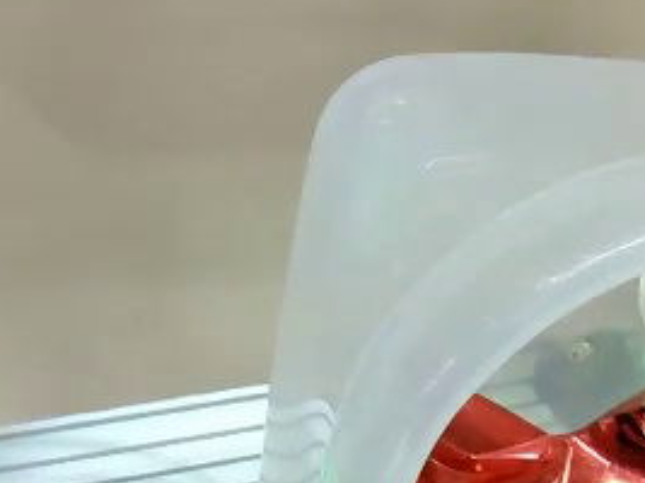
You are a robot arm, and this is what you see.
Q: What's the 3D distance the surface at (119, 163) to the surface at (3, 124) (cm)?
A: It's about 4.4 cm.
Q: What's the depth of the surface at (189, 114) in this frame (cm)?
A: Maybe 30.2 cm.
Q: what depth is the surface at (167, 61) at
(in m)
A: The depth is 0.289 m.
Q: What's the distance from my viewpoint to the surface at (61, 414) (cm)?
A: I'd say 35.3 cm.
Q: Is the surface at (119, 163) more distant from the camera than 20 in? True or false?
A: false
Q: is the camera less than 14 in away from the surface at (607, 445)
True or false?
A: true
